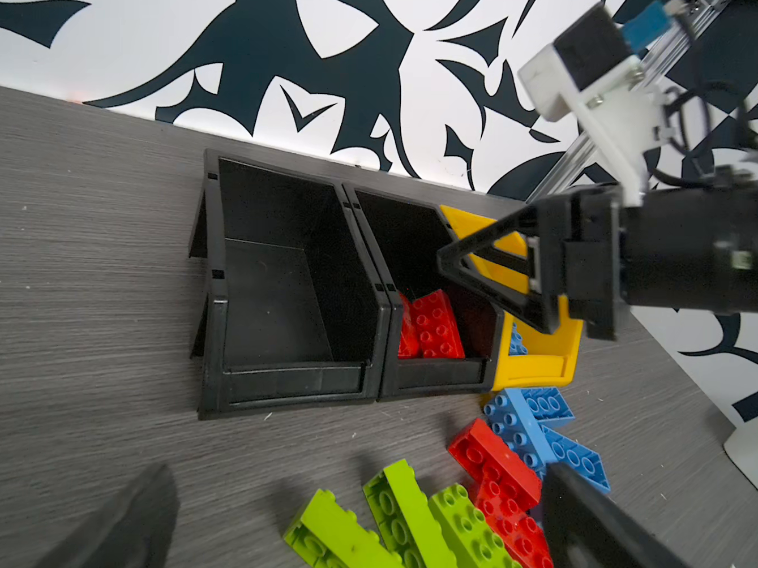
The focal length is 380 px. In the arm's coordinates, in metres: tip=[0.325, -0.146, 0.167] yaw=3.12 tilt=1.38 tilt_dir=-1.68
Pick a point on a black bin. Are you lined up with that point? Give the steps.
Black bin: at (292, 329)
Where the gripper would land if lowered straight down: below the picture
Gap right in the picture ≈ 0.014 m
Gap up in the picture ≈ 0.182 m
Picture right, in the arm's axes = (cos(yaw), sin(yaw)) = (cos(3.12), sin(3.12)) = (-1.000, 0.022)
Picture up, in the arm's axes = (-sin(yaw), cos(yaw)) = (-0.022, -1.000)
Move = gap right · picture right + gap up · picture up = 0.014 · (-1.000, 0.022) + 0.182 · (-0.022, -1.000) = (-0.018, -0.182) m
Goal = tip + move = (0.325, -0.146) + (-0.018, -0.182) = (0.307, -0.328) m
Length of the move = √((-0.018)² + (-0.182)²) = 0.183 m
Lined up (within 0.02 m)? 0.183 ≥ 0.02, so no
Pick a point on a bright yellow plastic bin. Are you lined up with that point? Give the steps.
Bright yellow plastic bin: at (545, 366)
Where the gripper would land if lowered straight down: below the picture
Gap right in the picture ≈ 0.261 m
Gap up in the picture ≈ 0.195 m
Picture right, in the arm's axes = (cos(yaw), sin(yaw)) = (cos(3.12), sin(3.12)) = (-1.000, 0.022)
Picture up, in the arm's axes = (-sin(yaw), cos(yaw)) = (-0.022, -1.000)
Move = gap right · picture right + gap up · picture up = 0.261 · (-1.000, 0.022) + 0.195 · (-0.022, -1.000) = (-0.265, -0.189) m
Goal = tip + move = (0.325, -0.146) + (-0.265, -0.189) = (0.060, -0.335) m
Length of the move = √((-0.265)² + (-0.189)²) = 0.325 m
Lined up (within 0.02 m)? 0.325 ≥ 0.02, so no
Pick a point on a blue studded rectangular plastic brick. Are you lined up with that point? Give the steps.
Blue studded rectangular plastic brick: at (591, 463)
Where the gripper would land if lowered straight down: below the picture
Gap right in the picture ≈ 0.280 m
Gap up in the picture ≈ 0.114 m
Picture right, in the arm's axes = (cos(yaw), sin(yaw)) = (cos(3.12), sin(3.12)) = (-1.000, 0.022)
Picture up, in the arm's axes = (-sin(yaw), cos(yaw)) = (-0.022, -1.000)
Move = gap right · picture right + gap up · picture up = 0.280 · (-1.000, 0.022) + 0.114 · (-0.022, -1.000) = (-0.283, -0.108) m
Goal = tip + move = (0.325, -0.146) + (-0.283, -0.108) = (0.042, -0.254) m
Length of the move = √((-0.283)² + (-0.108)²) = 0.303 m
Lined up (within 0.02 m)? 0.303 ≥ 0.02, so no
